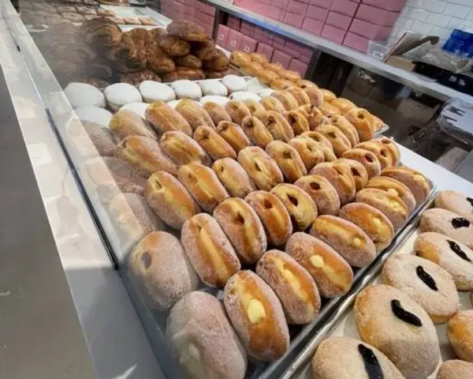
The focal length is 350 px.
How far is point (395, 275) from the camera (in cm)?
46.3
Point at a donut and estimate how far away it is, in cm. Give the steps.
Pixel: (256, 316)
Opposite edges: (236, 272), (277, 358)
Span in pixels = √((277 − 236)² + (358 − 272)²) = 95 px
True span ≈ 9.4 cm
Depth = focal length × true span ÷ span in pixels = 350 × 9.4 ÷ 95 = 34.6 cm
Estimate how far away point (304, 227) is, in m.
0.465
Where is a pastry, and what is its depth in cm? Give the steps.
Pixel: (161, 270)
Opposite edges: (149, 234), (173, 305)
Span in pixels = √((173 − 149)² + (305 − 234)²) = 75 px
True span ≈ 7.7 cm
Depth = focal length × true span ÷ span in pixels = 350 × 7.7 ÷ 75 = 35.9 cm
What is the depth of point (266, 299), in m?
0.351
